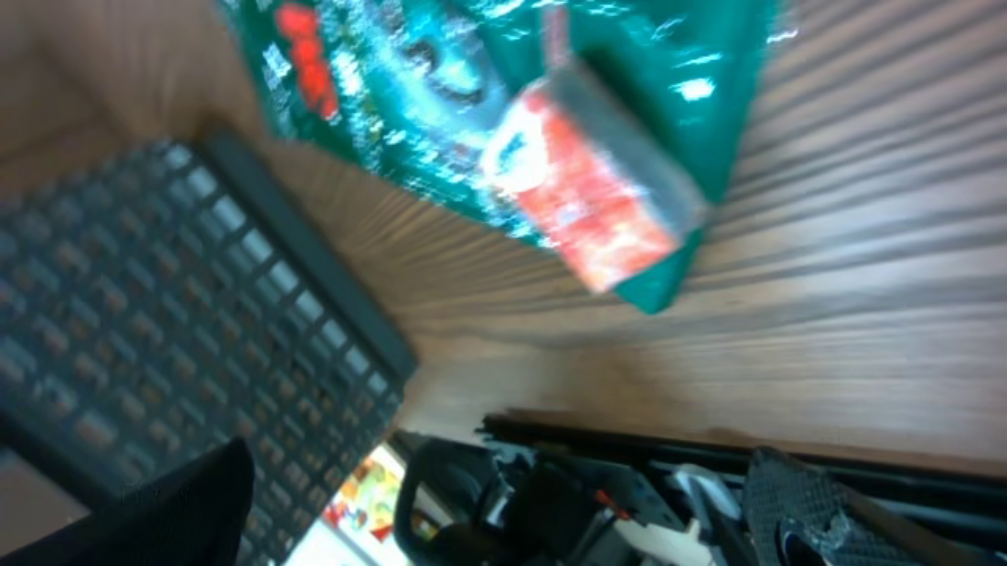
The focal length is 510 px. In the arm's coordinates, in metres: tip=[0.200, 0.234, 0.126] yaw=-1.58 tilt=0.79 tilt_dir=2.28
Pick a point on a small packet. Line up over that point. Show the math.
Small packet: pixel (575, 162)
Where the gripper would land: (765, 120)
Gap right in the image ≈ -0.045 m
Gap up in the image ≈ -0.013 m
Image right, in the arm's axes = (cos(yaw), sin(yaw)) = (cos(-1.58), sin(-1.58)) = (-0.009, -1.000)
Image up, in the arm's axes = (-sin(yaw), cos(yaw)) = (1.000, -0.009)
Move = gap right · image right + gap up · image up = -0.045 · (-0.009, -1.000) + (-0.013) · (1.000, -0.009) = (-0.013, 0.045) m
Target = tip + move = (0.200, 0.234) + (-0.013, 0.045) = (0.187, 0.279) m
Distance to move = √((-0.013)² + 0.045²) = 0.047 m
Lined up already (within 0.02 m)? 0.047 ≥ 0.02, so no
